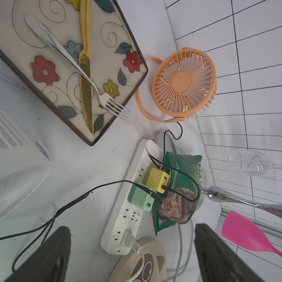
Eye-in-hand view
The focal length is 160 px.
In the left-right direction, the flowered plate at (49, 61) is displaced from the claw by 10 centimeters to the left.
From the hand camera's perspective, the flowered plate at (49, 61) is offset from the gripper centerline by 8 centimeters up.
